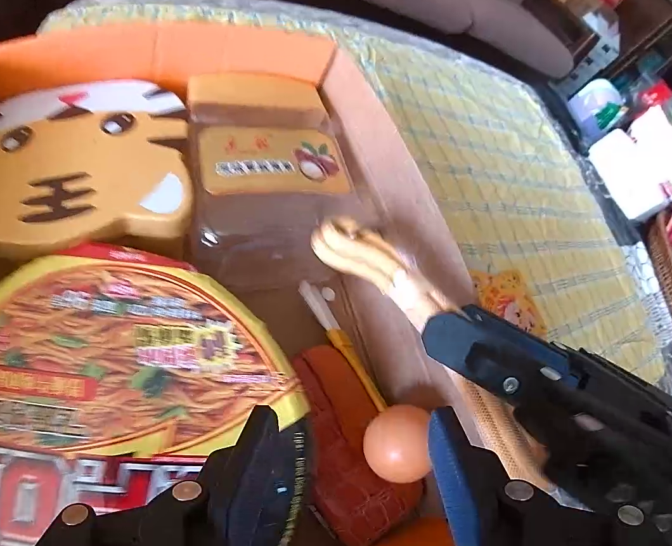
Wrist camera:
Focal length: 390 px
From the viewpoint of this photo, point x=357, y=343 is 229 millimetres away.
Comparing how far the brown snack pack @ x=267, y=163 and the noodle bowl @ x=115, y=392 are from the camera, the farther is the brown snack pack.
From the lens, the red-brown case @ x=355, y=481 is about 171 millimetres away.
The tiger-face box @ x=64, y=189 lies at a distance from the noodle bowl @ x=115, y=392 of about 93 millimetres.
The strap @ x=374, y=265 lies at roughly 153 millimetres from the camera.
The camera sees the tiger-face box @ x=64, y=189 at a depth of 142 millimetres.
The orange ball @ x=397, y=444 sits 160 millimetres from the camera.
